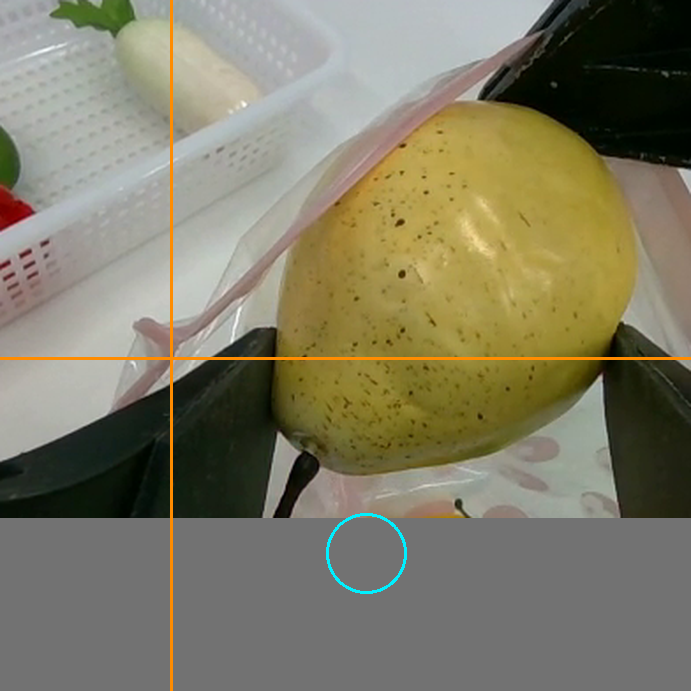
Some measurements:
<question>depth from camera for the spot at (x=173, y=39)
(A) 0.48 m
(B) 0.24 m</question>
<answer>A</answer>
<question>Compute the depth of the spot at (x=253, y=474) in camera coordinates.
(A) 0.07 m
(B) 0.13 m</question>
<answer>B</answer>
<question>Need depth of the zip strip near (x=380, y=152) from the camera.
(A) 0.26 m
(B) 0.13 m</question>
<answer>B</answer>
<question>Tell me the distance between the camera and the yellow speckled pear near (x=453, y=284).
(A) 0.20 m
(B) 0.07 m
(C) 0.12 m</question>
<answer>C</answer>
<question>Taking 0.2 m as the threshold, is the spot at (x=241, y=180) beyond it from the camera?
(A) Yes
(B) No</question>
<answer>A</answer>
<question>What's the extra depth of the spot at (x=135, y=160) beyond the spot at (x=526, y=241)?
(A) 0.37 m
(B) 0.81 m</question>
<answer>A</answer>
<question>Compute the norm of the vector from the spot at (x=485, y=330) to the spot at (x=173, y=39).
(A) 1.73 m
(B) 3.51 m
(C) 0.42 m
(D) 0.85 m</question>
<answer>C</answer>
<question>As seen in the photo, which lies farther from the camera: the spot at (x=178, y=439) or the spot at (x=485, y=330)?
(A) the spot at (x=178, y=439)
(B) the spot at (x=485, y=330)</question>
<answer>B</answer>
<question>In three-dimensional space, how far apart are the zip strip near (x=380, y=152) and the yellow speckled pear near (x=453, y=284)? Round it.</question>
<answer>0.03 m</answer>
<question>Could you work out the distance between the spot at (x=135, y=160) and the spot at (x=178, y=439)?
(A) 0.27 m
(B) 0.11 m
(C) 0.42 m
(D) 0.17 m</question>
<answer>C</answer>
